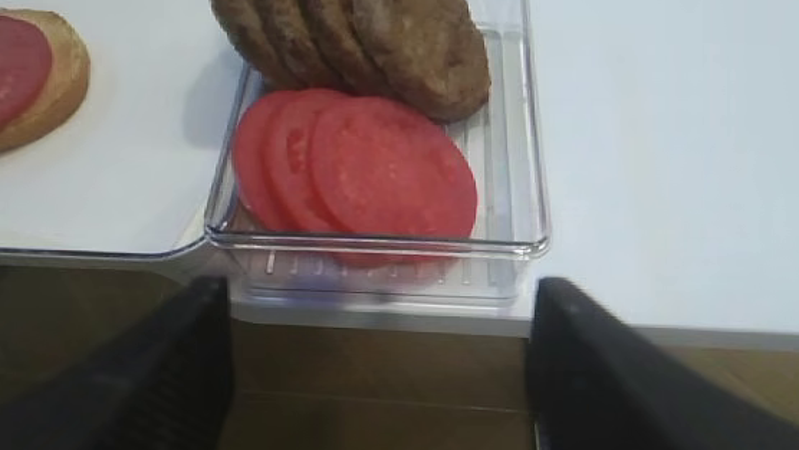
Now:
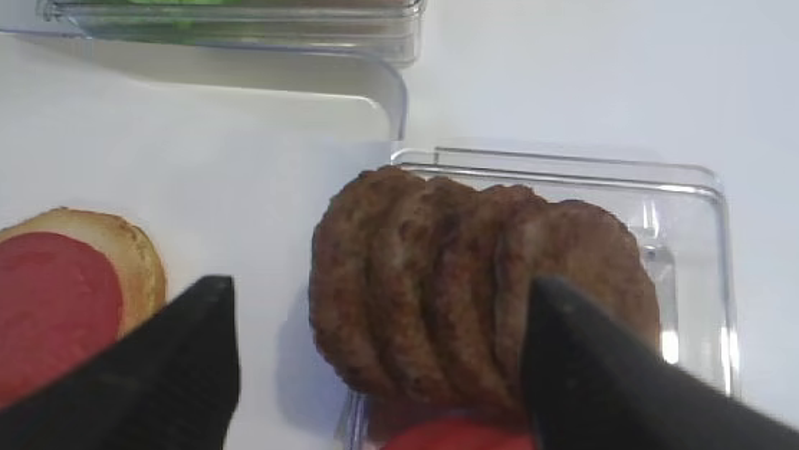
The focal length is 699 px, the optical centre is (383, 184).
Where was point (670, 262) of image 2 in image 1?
[498, 39]
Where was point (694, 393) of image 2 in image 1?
on the gripper
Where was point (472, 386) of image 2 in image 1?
[335, 50]
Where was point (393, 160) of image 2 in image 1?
out of view
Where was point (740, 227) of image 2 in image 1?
[549, 18]
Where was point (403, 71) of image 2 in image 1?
out of view
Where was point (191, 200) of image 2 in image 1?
[114, 17]
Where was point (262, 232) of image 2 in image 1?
[174, 33]
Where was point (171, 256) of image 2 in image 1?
[95, 50]
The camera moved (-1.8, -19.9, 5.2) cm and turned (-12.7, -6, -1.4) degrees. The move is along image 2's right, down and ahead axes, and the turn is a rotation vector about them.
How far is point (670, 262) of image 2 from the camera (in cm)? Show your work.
Match in image 1: (498, 39)
Lens distortion: small
Without the rotation = (498, 39) rotated by (12.7, 6, 1.4) degrees = (593, -135)
Disparity in y = -135 - 262 = -397 px
Pixels from centre = -135 - 184 = -319 px
Depth = (focal length * move down - pixels from centre * move ahead) / disparity = (699 * (-19.9) - (-319) * 5.2) / (-397) = (-13910.1 - (-1658.8)) / (-397) = -12251.3 / (-397) = 30.9 cm
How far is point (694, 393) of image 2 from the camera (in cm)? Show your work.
Match in image 1: it moves with the camera, so can't triangulate
Estimated depth ≈ 8.1 cm
